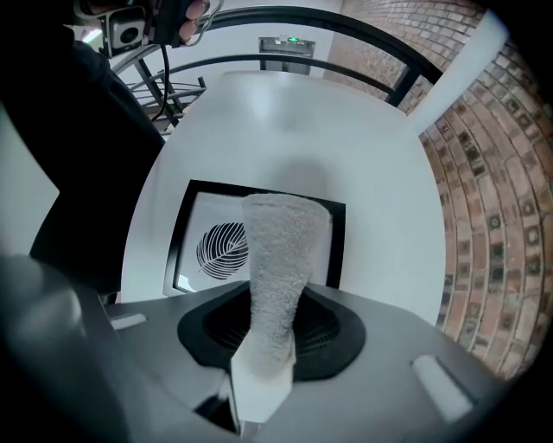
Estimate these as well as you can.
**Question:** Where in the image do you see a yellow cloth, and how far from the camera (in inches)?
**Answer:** I can't spot any yellow cloth.

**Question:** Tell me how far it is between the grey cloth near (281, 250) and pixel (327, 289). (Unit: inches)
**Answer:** Around 1.8 in.

